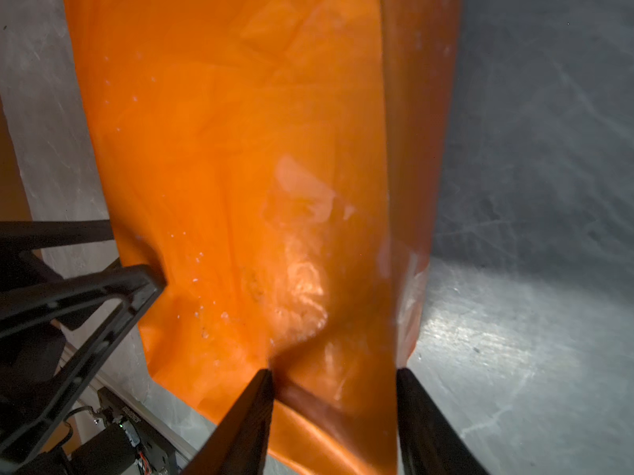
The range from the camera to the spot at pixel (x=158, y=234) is 4 inches.
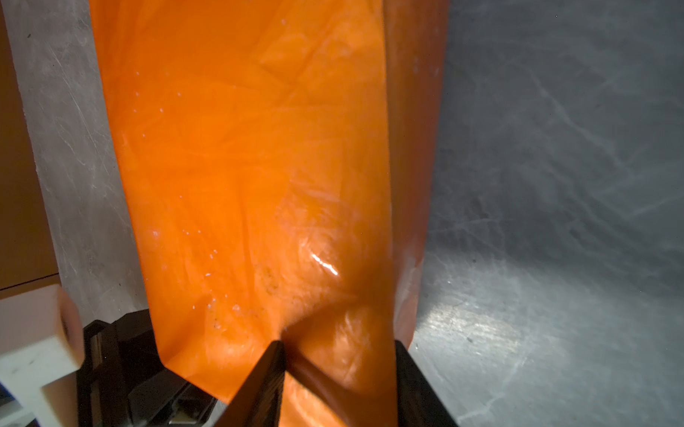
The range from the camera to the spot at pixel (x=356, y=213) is 3 inches.
